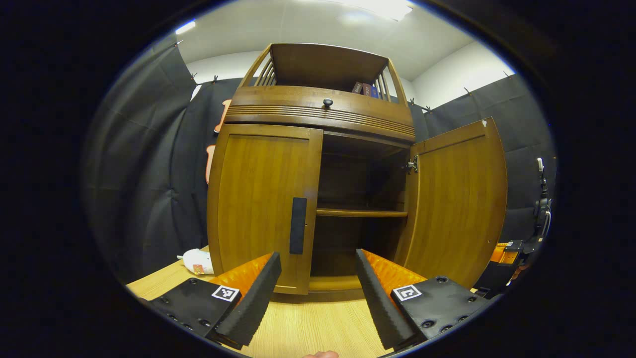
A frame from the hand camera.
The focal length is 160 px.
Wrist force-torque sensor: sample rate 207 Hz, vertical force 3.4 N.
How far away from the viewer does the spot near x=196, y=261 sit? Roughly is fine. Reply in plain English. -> Along the camera's viewing axis, the spot near x=196, y=261 is 15 inches out.
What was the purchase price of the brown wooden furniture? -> The purchase price cannot be determined from the photo.
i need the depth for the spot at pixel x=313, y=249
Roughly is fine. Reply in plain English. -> The depth of the spot at pixel x=313, y=249 is 28 inches.
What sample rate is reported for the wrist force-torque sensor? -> The reported sample rate is 207 Hz.
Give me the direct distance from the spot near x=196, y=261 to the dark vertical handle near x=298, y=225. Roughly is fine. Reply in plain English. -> Straight-line distance, the spot near x=196, y=261 to the dark vertical handle near x=298, y=225: 18 inches.
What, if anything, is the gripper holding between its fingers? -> The gripper is not holding anything between its fingers.
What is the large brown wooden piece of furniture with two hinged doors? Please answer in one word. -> Cabinet
